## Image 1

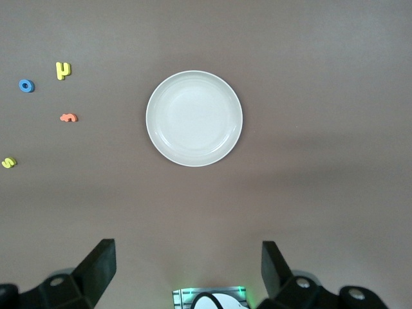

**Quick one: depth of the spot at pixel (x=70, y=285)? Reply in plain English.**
Approximately 105 mm.

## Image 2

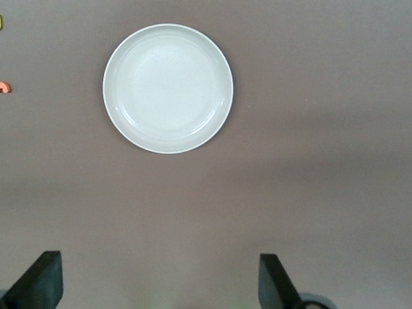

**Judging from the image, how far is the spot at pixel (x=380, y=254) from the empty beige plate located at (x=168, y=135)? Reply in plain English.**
The distance is about 459 mm.

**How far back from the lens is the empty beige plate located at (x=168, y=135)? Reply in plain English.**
Somewhere near 545 mm.

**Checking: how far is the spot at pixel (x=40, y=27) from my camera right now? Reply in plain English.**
482 mm or so.

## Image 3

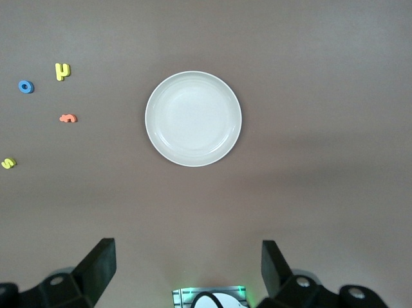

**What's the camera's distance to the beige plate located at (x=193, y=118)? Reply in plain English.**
531 mm.

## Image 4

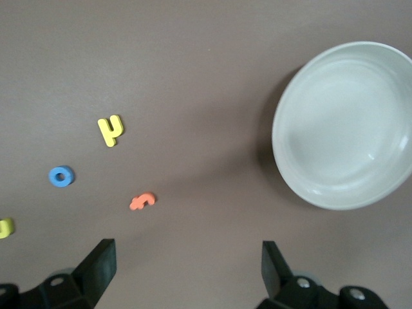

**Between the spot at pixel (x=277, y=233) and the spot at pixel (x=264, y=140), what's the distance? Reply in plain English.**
About 134 mm.

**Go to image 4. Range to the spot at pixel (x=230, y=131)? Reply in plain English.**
That's 307 mm.

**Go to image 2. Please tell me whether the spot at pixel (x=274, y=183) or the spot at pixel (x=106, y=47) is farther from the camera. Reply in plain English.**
The spot at pixel (x=274, y=183).

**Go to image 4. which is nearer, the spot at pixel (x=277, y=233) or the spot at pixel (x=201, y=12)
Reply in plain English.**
The spot at pixel (x=201, y=12) is closer to the camera.

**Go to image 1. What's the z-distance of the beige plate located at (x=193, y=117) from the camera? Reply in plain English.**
Maybe 529 mm.

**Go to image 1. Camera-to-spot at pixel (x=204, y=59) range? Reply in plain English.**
501 mm.

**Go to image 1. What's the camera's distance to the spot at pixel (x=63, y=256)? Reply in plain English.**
That's 627 mm.

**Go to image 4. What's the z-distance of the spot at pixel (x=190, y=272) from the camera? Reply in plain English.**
Close to 348 mm.

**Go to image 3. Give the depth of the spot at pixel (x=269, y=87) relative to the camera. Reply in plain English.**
Looks like 518 mm.

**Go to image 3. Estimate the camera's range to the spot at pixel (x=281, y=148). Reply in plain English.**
Estimated at 556 mm.

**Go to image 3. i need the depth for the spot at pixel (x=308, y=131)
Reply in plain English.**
Somewhere near 545 mm.

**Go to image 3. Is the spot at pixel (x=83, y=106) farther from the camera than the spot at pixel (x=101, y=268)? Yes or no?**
Yes

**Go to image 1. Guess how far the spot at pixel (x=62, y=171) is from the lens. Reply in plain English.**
Roughly 564 mm.

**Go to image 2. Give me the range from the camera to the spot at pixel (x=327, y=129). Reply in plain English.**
Maybe 568 mm.

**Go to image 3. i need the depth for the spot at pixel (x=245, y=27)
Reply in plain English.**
486 mm or so.

